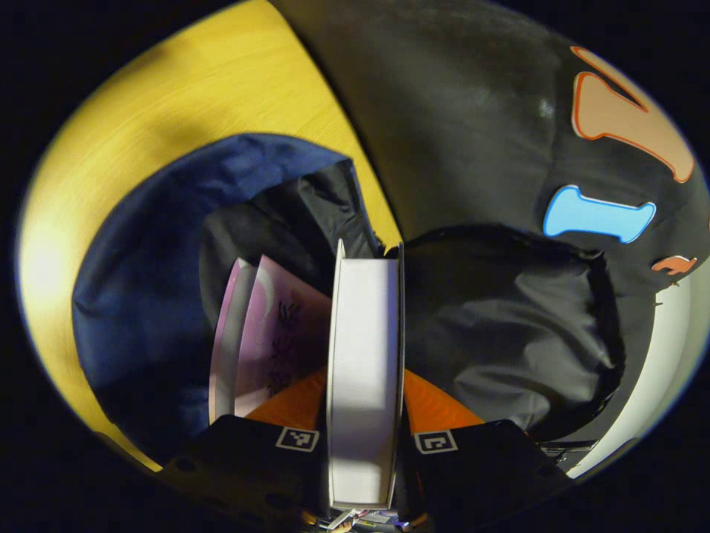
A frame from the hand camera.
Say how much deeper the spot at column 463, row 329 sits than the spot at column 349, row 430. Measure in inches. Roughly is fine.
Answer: 2 inches
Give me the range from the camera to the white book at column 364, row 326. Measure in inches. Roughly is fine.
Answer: 4 inches
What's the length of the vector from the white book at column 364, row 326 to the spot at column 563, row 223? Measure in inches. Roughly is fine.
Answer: 19 inches
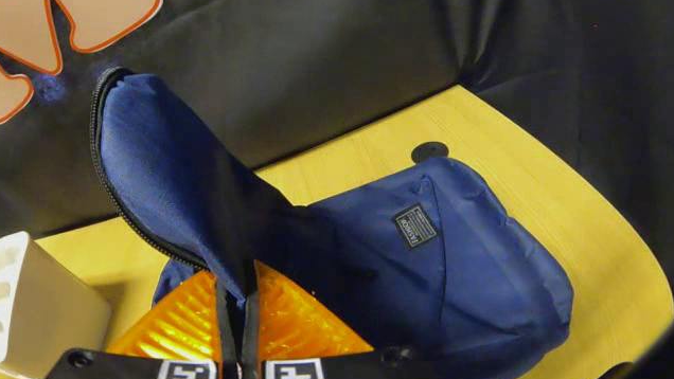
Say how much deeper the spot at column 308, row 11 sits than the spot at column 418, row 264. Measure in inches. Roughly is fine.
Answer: 4 inches
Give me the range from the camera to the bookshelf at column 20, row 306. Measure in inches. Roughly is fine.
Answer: 9 inches
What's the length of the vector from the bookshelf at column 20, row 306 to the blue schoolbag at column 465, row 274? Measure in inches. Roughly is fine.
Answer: 18 inches
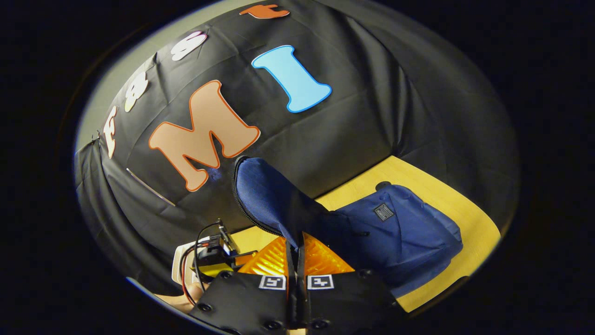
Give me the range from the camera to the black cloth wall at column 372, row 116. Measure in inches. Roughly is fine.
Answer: 18 inches
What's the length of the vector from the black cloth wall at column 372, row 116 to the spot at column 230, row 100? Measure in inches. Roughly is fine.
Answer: 19 inches
